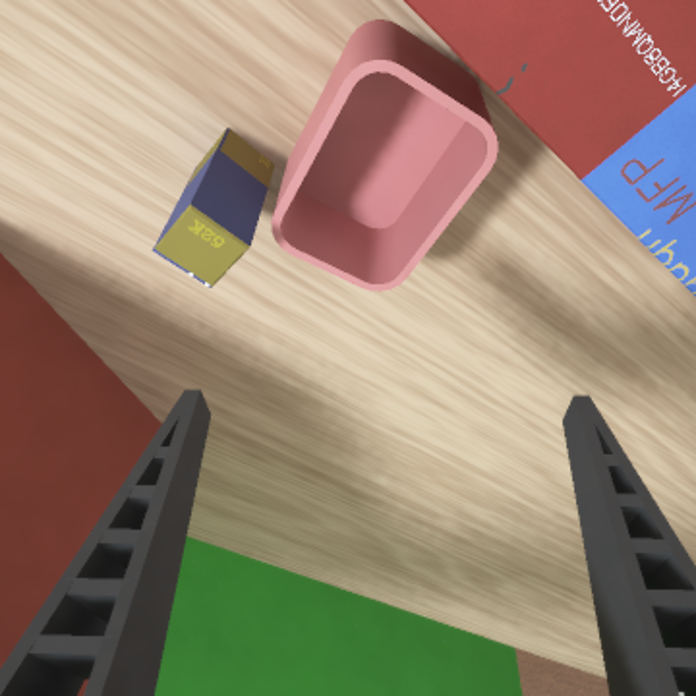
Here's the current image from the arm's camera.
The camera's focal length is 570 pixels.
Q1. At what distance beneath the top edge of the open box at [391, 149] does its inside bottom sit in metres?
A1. 0.039

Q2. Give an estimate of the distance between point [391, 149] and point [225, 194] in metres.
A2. 0.067

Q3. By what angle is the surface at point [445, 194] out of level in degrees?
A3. 89

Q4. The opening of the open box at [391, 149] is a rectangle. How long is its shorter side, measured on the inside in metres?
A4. 0.047

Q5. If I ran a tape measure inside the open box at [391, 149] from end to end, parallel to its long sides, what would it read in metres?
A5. 0.067

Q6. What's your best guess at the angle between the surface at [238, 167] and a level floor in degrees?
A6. 90

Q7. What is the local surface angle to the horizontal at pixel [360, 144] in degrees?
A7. 0

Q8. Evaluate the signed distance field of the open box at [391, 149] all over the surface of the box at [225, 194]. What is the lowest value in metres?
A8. 0.004

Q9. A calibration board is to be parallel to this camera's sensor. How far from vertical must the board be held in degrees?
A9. 47

